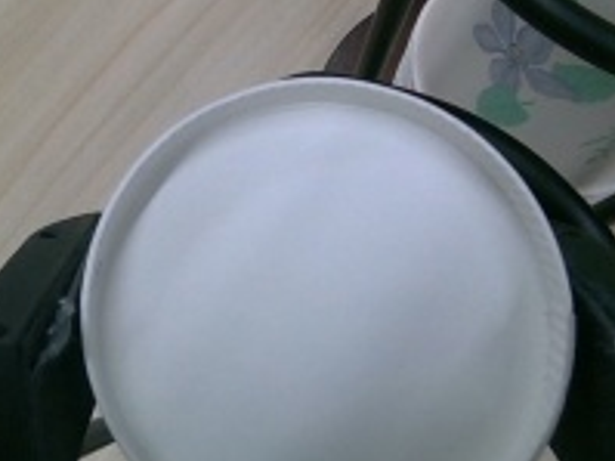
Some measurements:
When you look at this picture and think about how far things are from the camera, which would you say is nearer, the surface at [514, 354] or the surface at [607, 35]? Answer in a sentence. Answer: Of the surface at [514, 354] and the surface at [607, 35], the camera is closer to the surface at [514, 354].
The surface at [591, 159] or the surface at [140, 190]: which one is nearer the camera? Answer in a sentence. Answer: In the depth comparison of the surface at [591, 159] and the surface at [140, 190], the closer one is the surface at [140, 190].
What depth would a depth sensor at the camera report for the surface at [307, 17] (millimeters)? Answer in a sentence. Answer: The distance from the camera to the surface at [307, 17] is 250 mm.
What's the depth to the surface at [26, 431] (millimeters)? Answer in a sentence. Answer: From where the picture was taken, the surface at [26, 431] is about 66 mm away.
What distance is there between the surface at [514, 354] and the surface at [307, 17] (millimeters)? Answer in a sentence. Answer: The distance of the surface at [514, 354] from the surface at [307, 17] is about 198 mm.
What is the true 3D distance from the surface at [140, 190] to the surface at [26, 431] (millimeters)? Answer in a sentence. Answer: A string stretched from the surface at [140, 190] to the surface at [26, 431] would measure 30 mm.
